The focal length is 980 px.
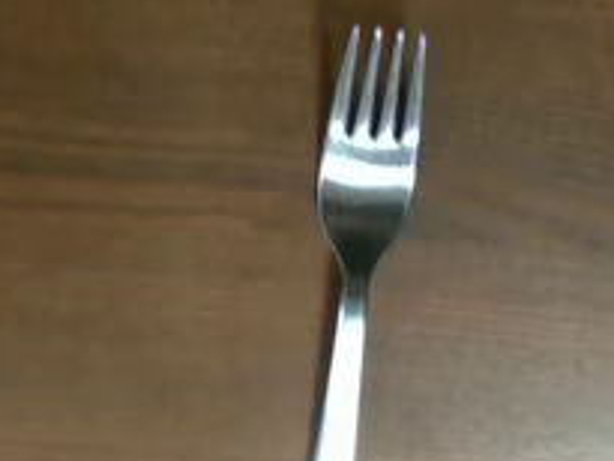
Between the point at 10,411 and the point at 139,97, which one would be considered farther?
the point at 10,411

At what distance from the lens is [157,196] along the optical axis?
0.906ft

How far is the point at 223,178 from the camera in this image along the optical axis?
274 mm

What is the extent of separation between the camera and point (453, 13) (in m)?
0.262

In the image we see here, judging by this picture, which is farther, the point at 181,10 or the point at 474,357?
the point at 474,357

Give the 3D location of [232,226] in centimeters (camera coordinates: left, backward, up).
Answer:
(2.0, -27.7, 0.1)

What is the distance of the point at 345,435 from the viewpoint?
291 mm

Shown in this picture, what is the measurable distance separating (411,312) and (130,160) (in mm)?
91

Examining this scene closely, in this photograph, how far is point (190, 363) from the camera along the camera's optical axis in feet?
0.946

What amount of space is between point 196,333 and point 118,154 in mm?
56

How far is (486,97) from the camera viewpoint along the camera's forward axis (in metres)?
0.267

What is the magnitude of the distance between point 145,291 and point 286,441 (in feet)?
0.203

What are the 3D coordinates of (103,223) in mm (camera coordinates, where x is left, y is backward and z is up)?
(56, -278, 2)

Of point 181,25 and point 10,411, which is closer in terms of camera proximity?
point 181,25

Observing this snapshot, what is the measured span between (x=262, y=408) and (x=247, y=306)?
32mm

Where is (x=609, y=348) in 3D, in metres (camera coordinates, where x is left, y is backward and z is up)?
(-0.091, -0.285, -0.036)

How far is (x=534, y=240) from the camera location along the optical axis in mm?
277

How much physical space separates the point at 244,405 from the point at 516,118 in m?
0.116

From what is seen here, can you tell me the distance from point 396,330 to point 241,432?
0.185ft

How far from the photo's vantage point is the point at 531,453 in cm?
29.4

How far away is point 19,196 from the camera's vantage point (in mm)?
277
